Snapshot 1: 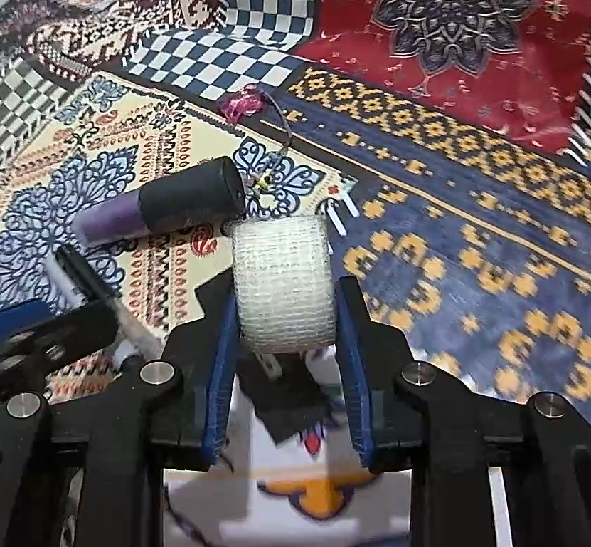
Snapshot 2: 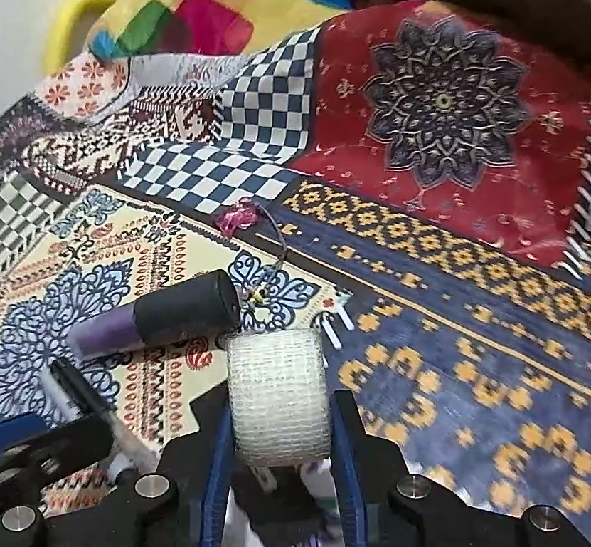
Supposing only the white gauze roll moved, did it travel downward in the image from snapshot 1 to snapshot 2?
yes
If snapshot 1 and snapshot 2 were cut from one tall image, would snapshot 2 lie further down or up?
up
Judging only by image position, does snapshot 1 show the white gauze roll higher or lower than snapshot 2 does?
higher
